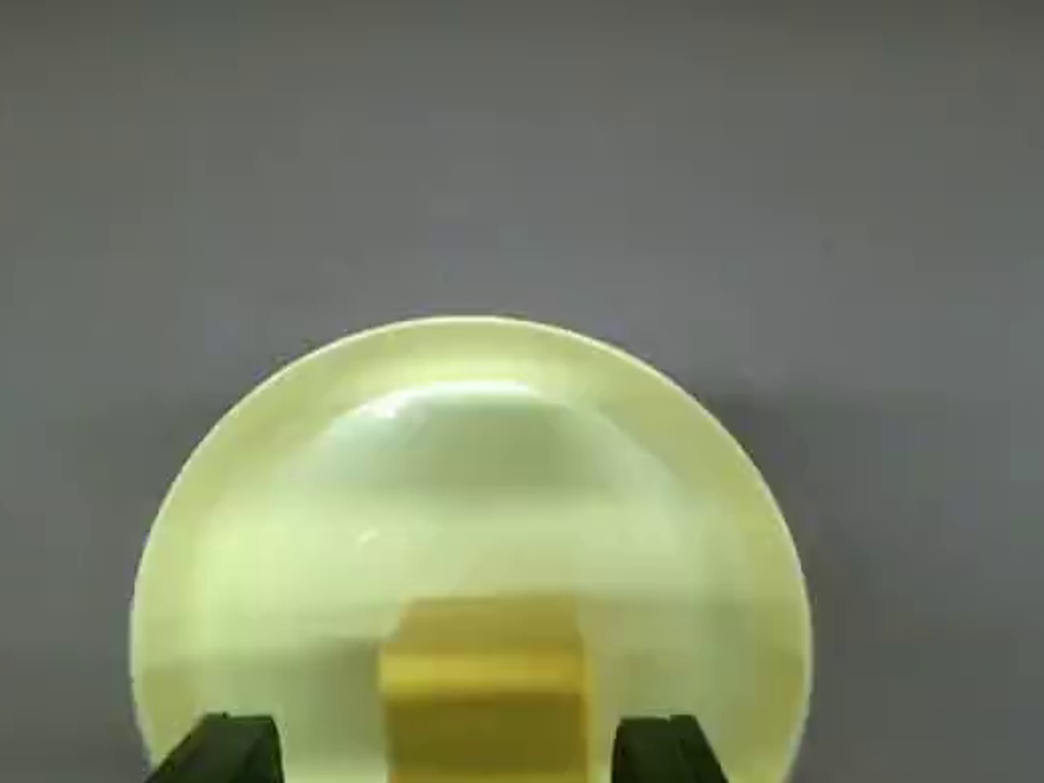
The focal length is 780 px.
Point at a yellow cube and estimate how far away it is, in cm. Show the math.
Pixel: (482, 719)
Endpoints: (384, 728), (591, 716)
Span in the image = √((591 - 384)² + (728 - 716)²) = 207 px
Real span ≈ 4.7 cm
Distance = focal length · real span / span in the image = 780 · 4.7 / 207 = 17.7 cm
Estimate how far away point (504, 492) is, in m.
0.22
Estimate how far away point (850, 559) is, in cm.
22.5
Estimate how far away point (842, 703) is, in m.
0.23
